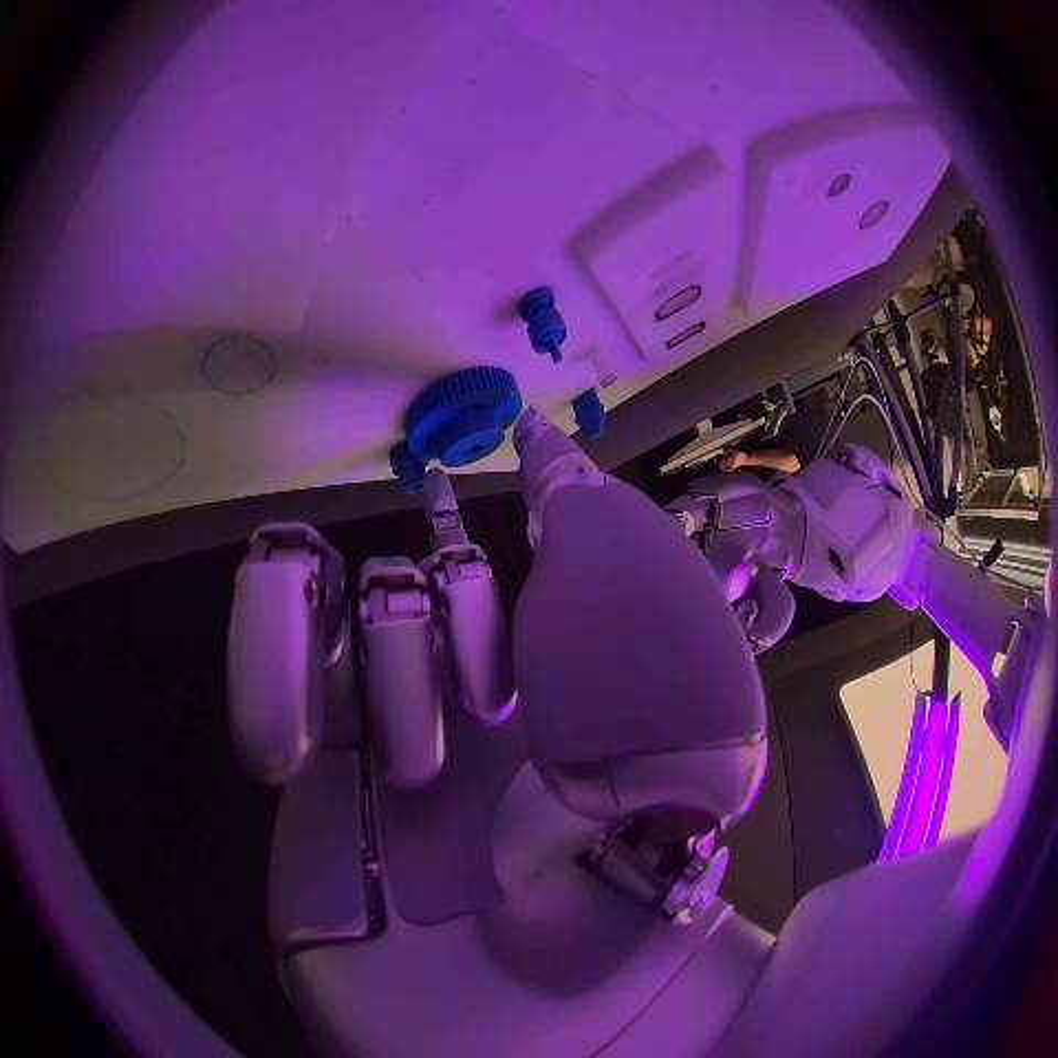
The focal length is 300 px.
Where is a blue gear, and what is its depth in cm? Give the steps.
Location: (463, 417)
Edge pixels: (409, 435), (522, 398)
Apparent span = sqrt((522 - 409)**2 + (435 - 398)**2) = 119 px
Physical span ~ 5.6 cm
Depth = focal length * physical span / apparent span = 300 * 5.6 / 119 = 14.1 cm
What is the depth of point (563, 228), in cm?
7.0
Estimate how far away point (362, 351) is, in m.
0.083
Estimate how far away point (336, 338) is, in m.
0.073
